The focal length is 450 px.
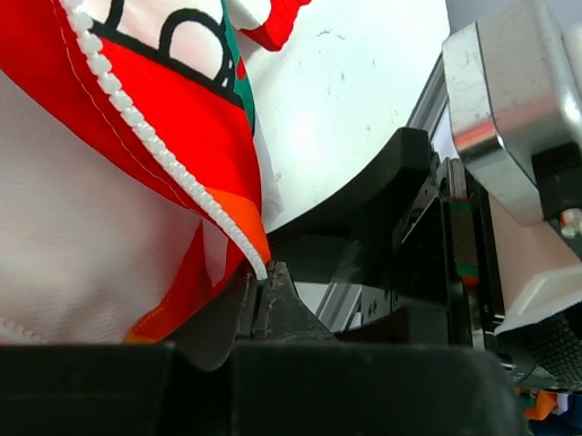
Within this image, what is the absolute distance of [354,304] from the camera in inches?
14.19

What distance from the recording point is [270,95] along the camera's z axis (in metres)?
0.25

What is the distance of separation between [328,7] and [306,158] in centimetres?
10.0

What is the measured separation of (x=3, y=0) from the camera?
112 millimetres

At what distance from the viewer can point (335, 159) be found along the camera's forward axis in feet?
1.05

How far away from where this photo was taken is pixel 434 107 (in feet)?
1.59

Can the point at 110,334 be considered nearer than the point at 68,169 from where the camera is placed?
No

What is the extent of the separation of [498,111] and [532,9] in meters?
0.03

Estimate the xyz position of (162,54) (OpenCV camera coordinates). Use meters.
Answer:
(-0.036, -0.046, 0.123)

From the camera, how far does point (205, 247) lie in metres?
0.20

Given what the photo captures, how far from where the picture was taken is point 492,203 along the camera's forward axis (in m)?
0.14

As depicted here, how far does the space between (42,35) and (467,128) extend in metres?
0.11

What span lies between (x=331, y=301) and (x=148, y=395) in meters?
0.31

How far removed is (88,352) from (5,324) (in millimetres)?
135

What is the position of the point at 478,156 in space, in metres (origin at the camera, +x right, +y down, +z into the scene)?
(0.037, -0.012, 0.089)

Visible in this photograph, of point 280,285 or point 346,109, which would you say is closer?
point 280,285

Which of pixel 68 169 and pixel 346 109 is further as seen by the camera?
pixel 346 109

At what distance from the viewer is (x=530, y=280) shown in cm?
11.7

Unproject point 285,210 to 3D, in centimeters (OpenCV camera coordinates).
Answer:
(-0.4, -0.5, 27.7)

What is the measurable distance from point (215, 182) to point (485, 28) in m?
0.08

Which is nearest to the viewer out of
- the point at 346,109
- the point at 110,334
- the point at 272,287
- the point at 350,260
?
the point at 272,287

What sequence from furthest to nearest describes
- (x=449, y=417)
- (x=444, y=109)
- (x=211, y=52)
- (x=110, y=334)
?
(x=444, y=109) > (x=110, y=334) > (x=211, y=52) > (x=449, y=417)

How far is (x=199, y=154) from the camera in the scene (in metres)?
0.13
